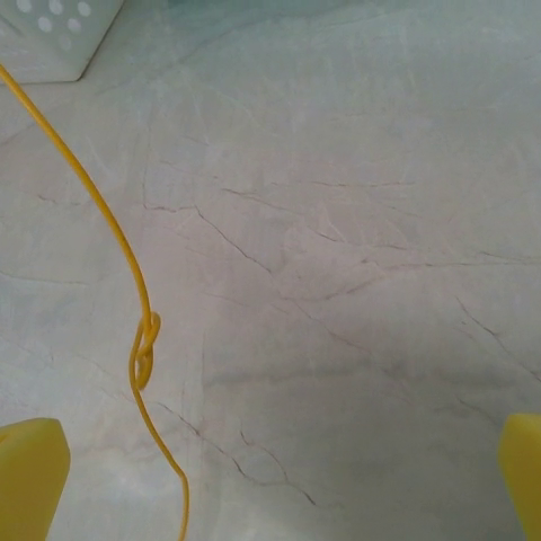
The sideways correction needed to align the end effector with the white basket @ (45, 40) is 15.5 centimeters left.
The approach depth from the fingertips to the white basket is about 26.2 centimeters.
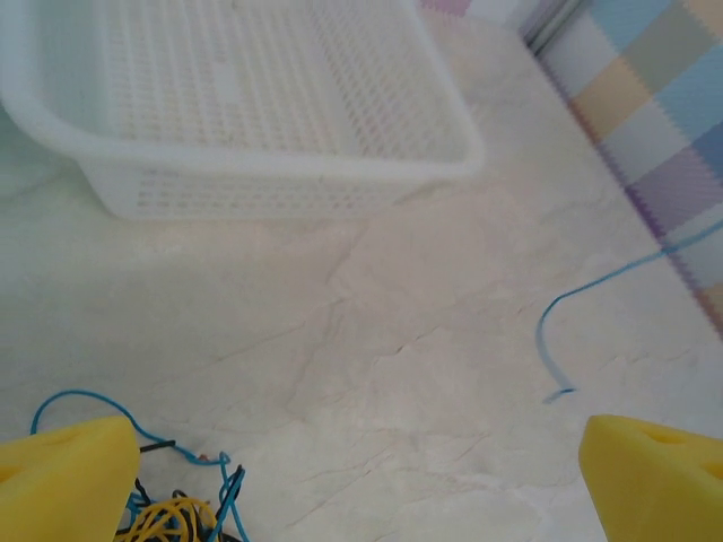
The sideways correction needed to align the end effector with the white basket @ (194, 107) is 12.3 centimeters left.
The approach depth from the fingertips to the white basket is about 29.1 centimeters.
